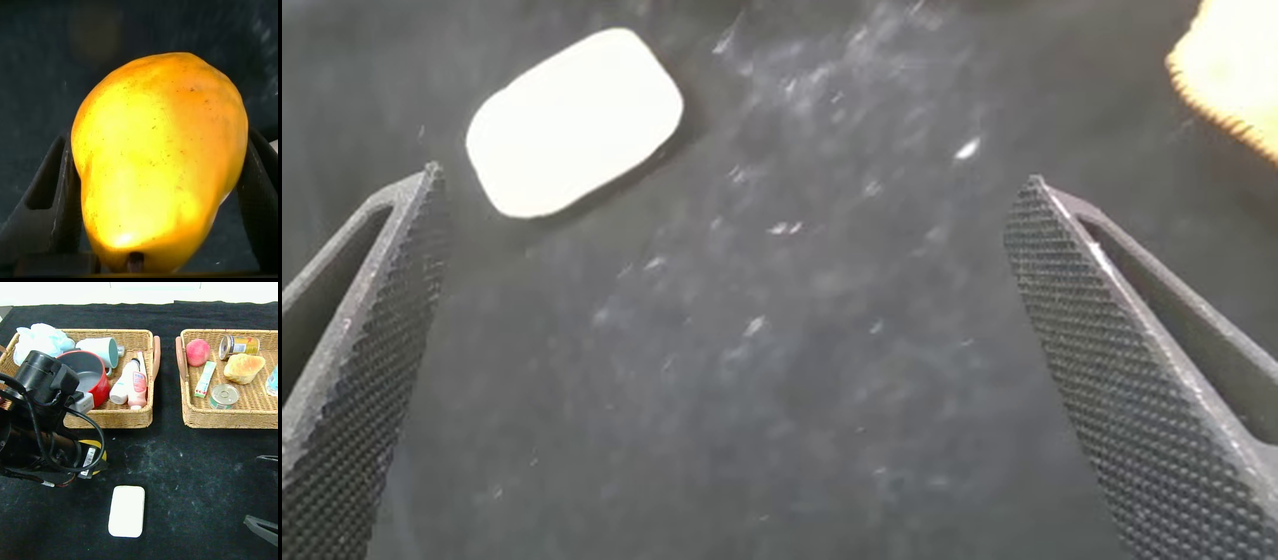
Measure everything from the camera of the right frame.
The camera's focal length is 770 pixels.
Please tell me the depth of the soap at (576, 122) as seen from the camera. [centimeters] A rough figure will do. 32 cm
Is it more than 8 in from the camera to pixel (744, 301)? yes
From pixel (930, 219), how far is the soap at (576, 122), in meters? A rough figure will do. 0.15 m
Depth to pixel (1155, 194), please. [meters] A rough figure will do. 0.27 m
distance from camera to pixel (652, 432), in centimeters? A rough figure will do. 26 cm
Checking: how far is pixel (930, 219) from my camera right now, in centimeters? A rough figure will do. 28 cm
